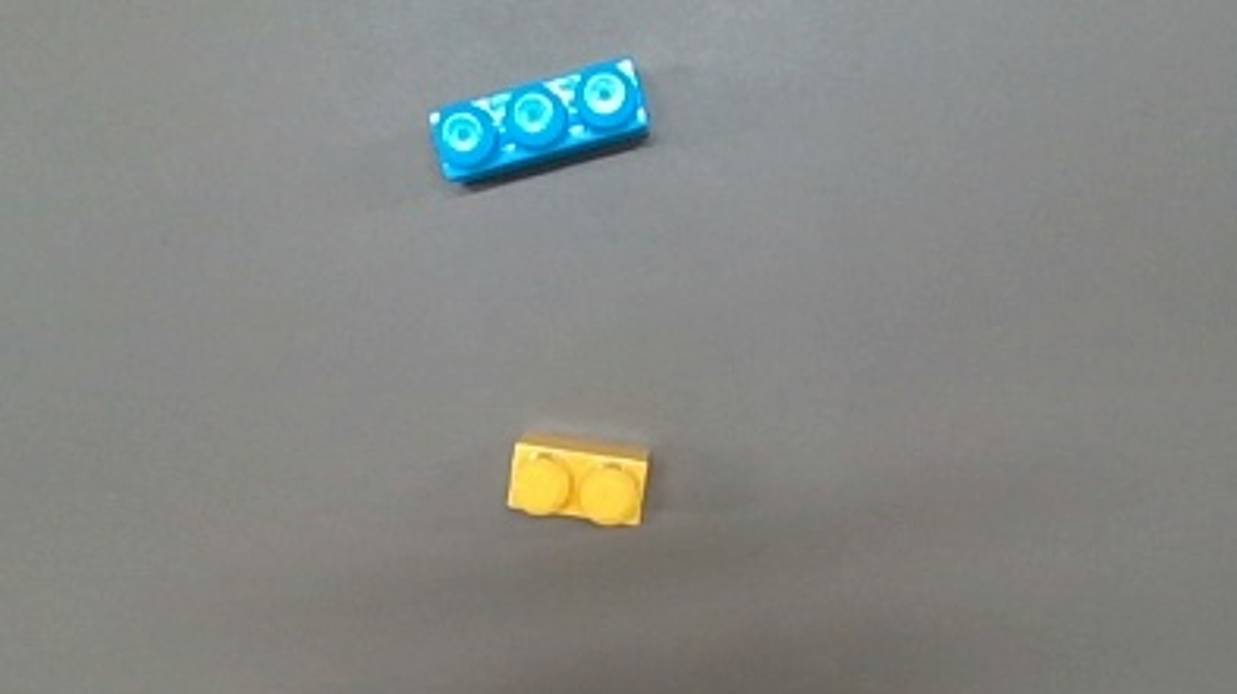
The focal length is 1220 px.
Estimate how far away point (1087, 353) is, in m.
0.586
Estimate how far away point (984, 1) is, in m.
0.560
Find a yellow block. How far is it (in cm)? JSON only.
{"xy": [563, 475], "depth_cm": 56.2}
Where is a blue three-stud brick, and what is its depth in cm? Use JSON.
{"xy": [585, 111], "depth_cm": 53.2}
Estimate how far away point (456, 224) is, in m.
0.584
